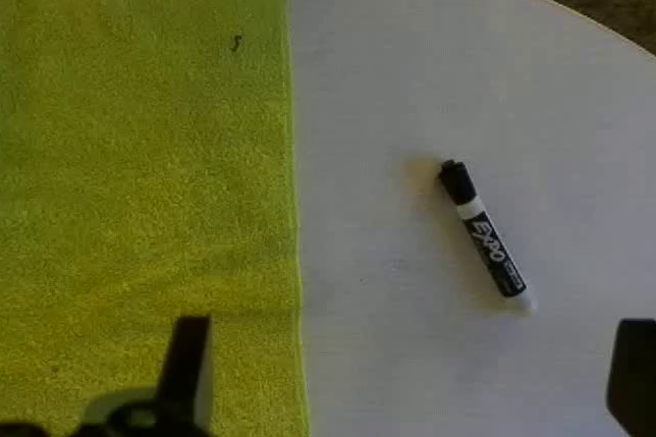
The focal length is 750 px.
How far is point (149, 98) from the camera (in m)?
0.436
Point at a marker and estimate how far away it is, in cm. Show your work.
Pixel: (486, 234)
Opposite edges: (446, 161), (515, 298)
Span in the image = sqrt((515 - 446)^2 + (298 - 161)^2) = 153 px
Actual span: about 10.8 cm
Distance = focal length * actual span / span in the image = 750 * 10.8 / 153 = 52.9 cm
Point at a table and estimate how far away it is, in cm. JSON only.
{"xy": [414, 53], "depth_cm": 47.0}
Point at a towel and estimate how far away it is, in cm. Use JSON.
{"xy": [5, 173], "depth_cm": 42.4}
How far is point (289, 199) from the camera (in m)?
0.468
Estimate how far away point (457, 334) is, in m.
0.515
